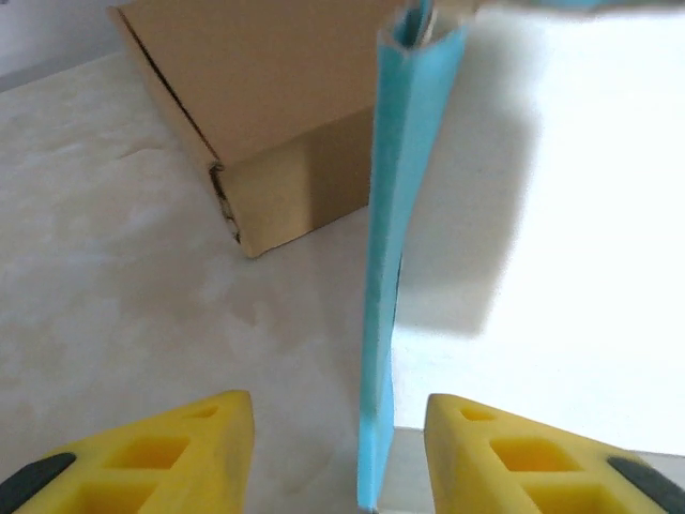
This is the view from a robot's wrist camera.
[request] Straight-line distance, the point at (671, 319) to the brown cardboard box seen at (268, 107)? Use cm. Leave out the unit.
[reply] 15.1
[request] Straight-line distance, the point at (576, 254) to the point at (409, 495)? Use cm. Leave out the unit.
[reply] 9.6
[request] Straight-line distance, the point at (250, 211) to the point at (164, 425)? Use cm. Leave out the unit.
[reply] 11.1
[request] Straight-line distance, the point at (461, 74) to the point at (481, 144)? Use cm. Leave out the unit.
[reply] 1.3
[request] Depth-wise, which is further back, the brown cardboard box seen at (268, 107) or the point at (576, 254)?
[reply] brown cardboard box seen at (268, 107)
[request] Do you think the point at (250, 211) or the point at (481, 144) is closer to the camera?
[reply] point at (481, 144)
